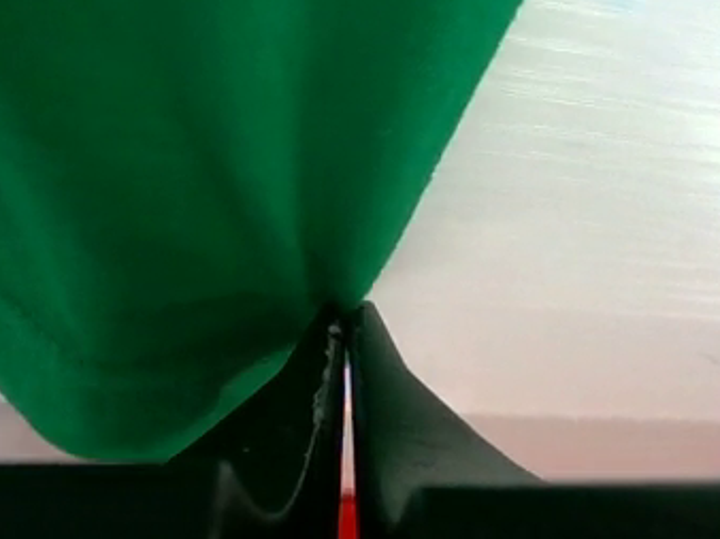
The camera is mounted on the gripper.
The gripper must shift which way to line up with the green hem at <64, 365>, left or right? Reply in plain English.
The green hem at <64, 365> lies to the gripper's left.

